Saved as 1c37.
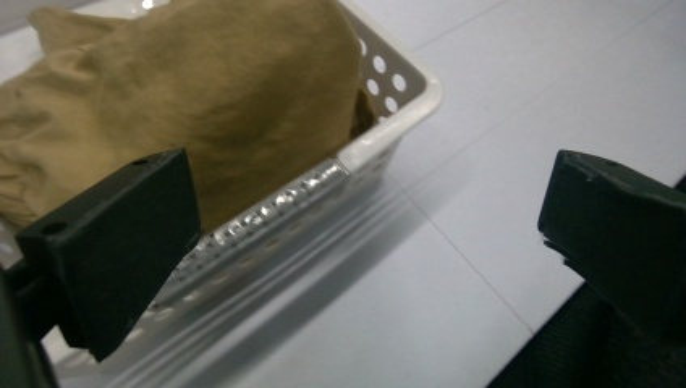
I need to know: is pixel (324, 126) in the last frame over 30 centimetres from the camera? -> Nope.
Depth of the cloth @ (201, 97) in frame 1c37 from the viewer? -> About 13.1 centimetres.
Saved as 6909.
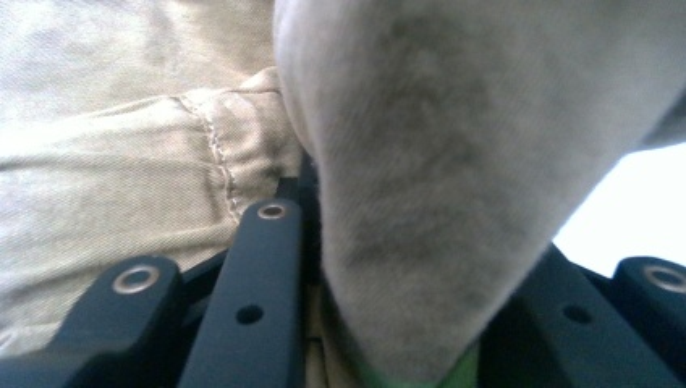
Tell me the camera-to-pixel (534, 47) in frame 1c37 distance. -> About 29.8 centimetres.
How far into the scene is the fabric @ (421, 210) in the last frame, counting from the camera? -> About 5.5 centimetres.
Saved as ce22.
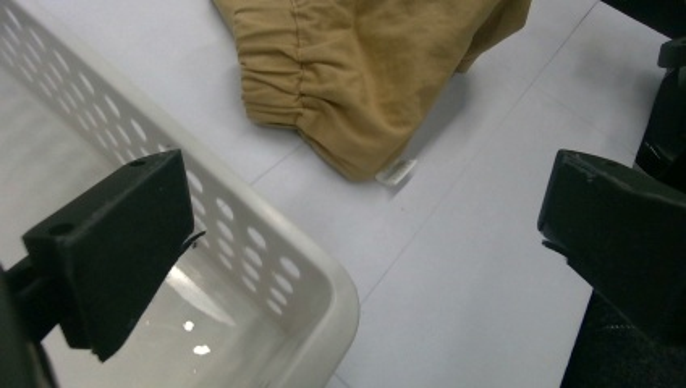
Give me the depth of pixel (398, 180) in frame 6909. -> About 5.5 centimetres.
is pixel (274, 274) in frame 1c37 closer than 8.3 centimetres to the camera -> Nope.
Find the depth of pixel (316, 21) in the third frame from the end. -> About 13.3 centimetres.
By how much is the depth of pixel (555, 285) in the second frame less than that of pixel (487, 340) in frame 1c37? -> 12.5 centimetres.
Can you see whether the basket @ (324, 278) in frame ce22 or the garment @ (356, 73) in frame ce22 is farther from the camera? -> The garment.
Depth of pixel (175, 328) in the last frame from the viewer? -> About 15.9 centimetres.
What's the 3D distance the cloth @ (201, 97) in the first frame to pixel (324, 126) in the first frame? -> About 5.3 centimetres.
